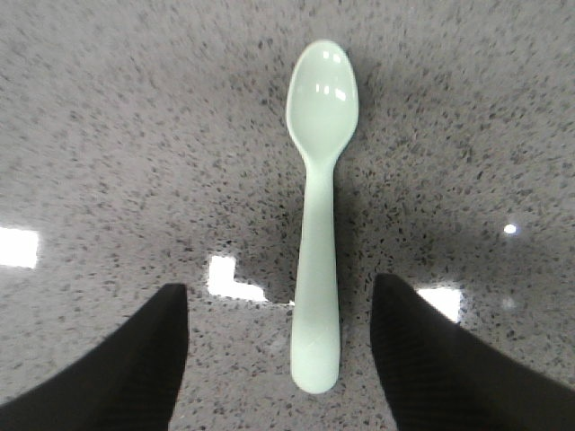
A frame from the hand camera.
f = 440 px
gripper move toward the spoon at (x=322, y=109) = right by 21mm, up by 35mm, forward by 96mm
